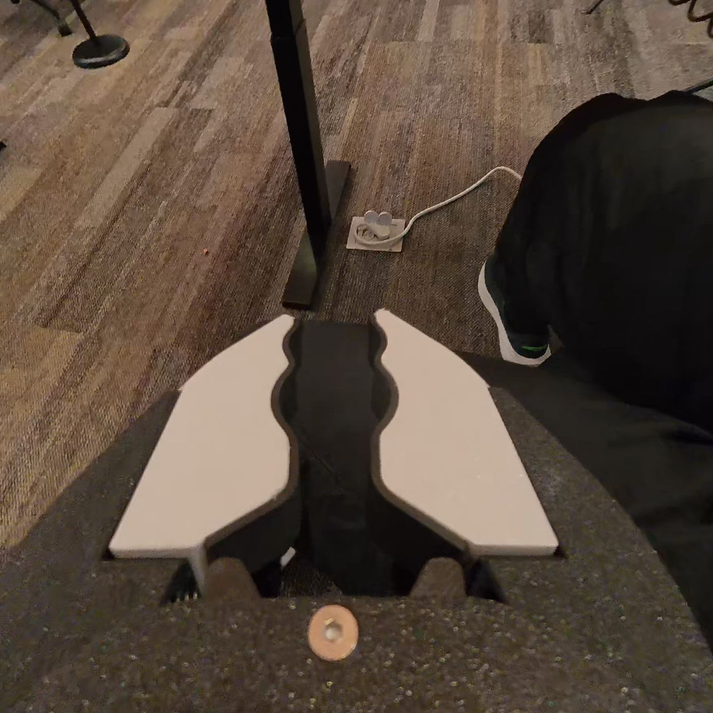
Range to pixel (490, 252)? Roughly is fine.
113 centimetres from the camera.
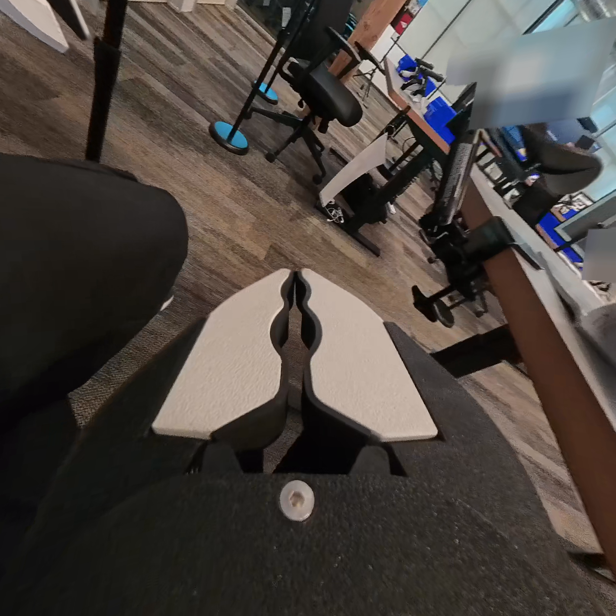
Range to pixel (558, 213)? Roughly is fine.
299 centimetres from the camera.
